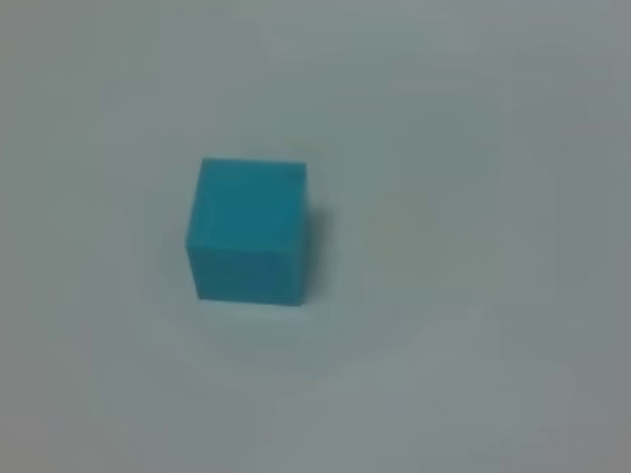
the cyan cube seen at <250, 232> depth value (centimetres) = 38.5
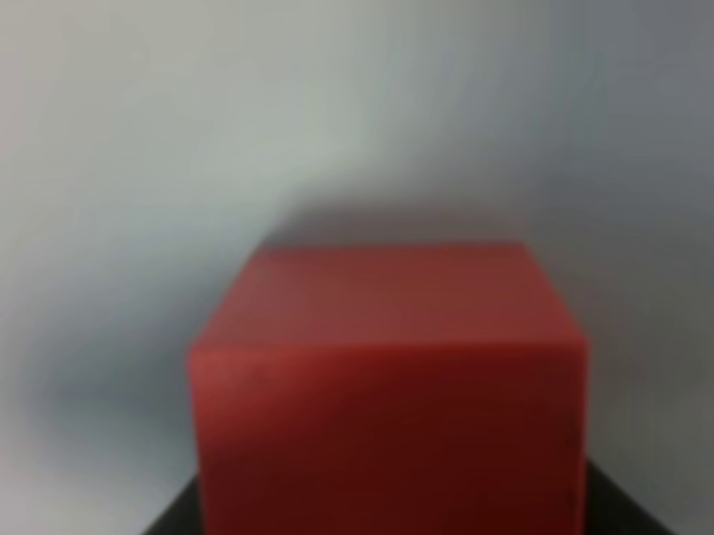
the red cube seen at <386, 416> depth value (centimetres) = 9.0
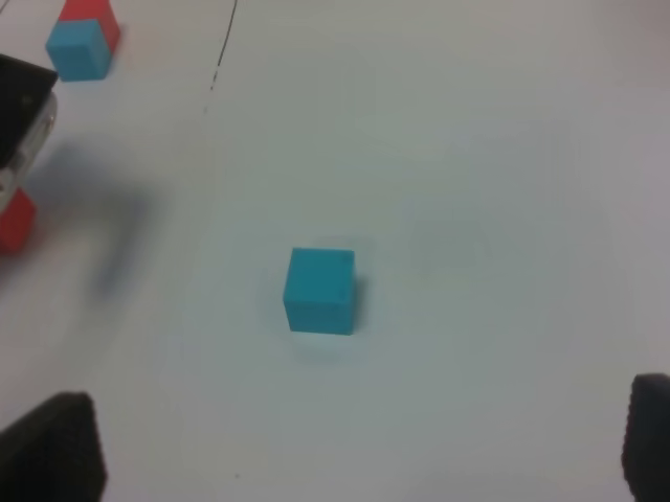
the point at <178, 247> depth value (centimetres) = 45.9
